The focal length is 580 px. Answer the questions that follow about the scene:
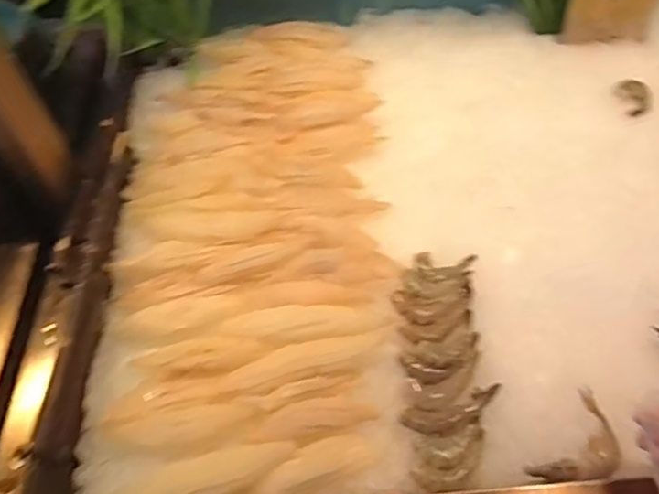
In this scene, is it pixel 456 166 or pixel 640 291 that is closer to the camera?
pixel 640 291

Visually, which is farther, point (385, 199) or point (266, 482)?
point (385, 199)

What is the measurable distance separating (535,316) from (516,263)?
0.050 metres

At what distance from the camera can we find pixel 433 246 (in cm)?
51.2

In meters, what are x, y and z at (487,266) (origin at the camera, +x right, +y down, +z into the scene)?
(0.140, 0.017, 0.498)

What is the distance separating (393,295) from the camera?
0.483 metres

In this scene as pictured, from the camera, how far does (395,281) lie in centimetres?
49.1

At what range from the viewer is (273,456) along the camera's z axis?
43.1cm

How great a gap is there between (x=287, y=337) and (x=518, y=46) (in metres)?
0.420

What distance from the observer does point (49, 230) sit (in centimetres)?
52.5

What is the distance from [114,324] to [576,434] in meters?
0.380

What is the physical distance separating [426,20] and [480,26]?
0.063m

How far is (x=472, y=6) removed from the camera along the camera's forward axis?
668 millimetres

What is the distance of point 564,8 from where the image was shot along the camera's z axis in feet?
2.001

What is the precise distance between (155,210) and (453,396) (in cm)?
31.7

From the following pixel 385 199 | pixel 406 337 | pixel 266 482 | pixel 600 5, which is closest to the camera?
pixel 266 482

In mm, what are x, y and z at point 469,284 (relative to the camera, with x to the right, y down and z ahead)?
(123, 32, 492)

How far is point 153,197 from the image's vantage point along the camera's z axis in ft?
1.841

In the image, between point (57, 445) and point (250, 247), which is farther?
point (250, 247)

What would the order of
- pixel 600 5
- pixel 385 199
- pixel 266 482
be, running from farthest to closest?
pixel 600 5 → pixel 385 199 → pixel 266 482

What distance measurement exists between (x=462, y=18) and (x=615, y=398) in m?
0.459

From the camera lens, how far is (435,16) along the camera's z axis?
0.670 metres

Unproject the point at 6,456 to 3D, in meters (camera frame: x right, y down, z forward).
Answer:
(-0.235, 0.153, 0.448)
